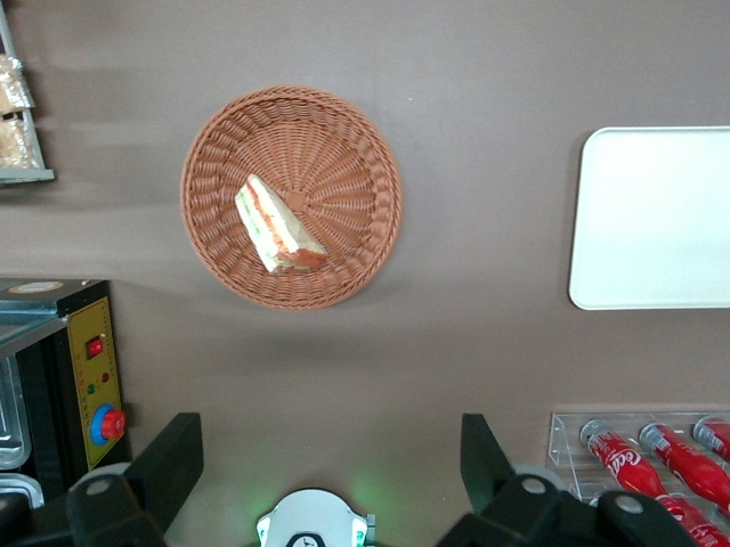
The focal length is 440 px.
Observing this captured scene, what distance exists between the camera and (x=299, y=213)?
0.624 metres

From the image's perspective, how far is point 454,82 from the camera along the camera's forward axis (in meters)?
0.600

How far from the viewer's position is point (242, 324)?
681mm

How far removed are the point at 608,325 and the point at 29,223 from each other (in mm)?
884

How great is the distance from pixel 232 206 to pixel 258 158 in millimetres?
78

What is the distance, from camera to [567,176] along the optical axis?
631 millimetres

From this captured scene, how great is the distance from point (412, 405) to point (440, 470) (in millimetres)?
134

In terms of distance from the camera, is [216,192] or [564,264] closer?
[216,192]

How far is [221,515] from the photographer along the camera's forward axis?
766 mm

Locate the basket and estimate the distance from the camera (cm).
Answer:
(355, 149), 60.4 cm

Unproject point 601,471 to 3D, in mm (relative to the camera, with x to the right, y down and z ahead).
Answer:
(398, 327, 748)

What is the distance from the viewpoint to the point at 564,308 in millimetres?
679

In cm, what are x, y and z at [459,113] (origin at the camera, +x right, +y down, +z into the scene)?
(12.6, -22.9, 60.9)

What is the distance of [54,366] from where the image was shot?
546 mm

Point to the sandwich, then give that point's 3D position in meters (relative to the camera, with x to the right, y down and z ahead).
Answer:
(276,226), at (-0.115, -0.067, 0.555)

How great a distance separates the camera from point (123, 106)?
23.75 inches

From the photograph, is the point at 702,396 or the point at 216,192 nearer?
the point at 216,192

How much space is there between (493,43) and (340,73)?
8.21 inches

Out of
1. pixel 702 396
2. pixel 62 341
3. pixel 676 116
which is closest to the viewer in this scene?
pixel 62 341
